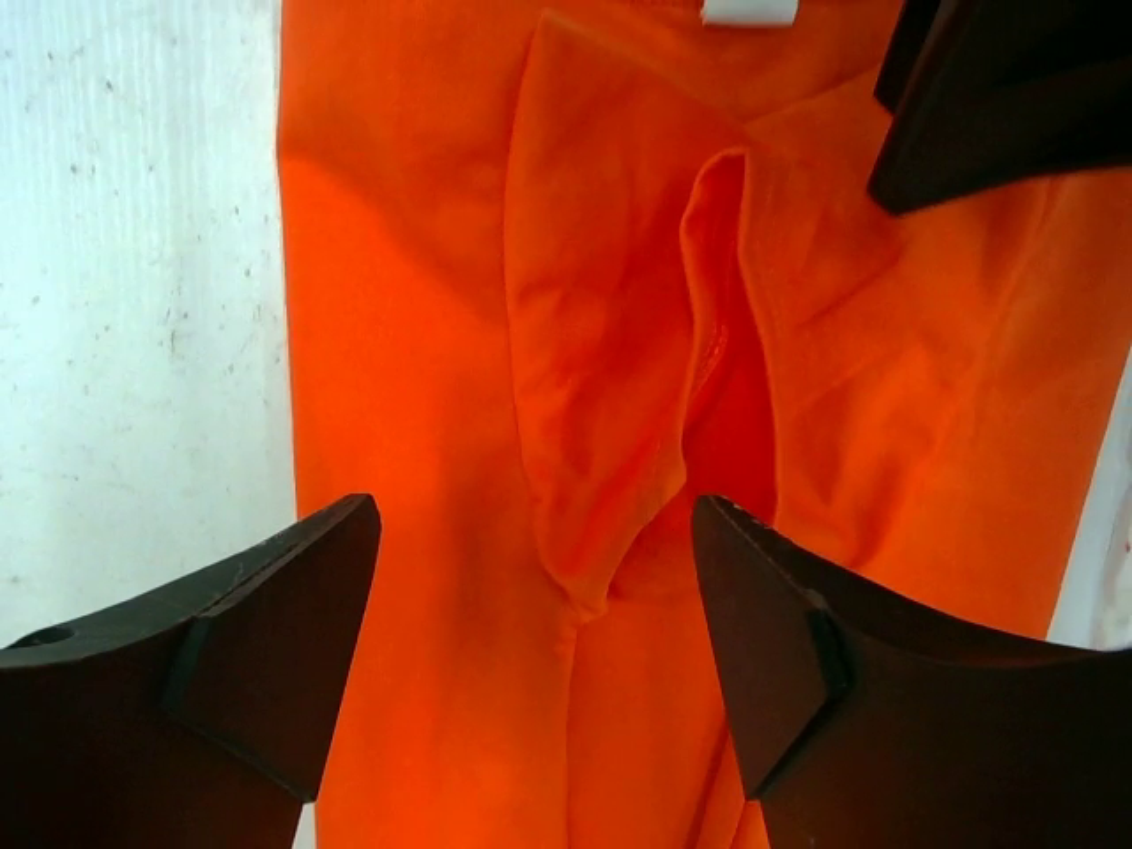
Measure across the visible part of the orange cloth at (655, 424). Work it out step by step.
True size ≈ 25.7 cm
Edge pixels: (296, 424), (1102, 424)
Size in pixels = 1102 - 296 = 806 px
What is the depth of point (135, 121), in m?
0.204
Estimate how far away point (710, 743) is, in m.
0.241
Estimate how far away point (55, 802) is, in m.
0.060
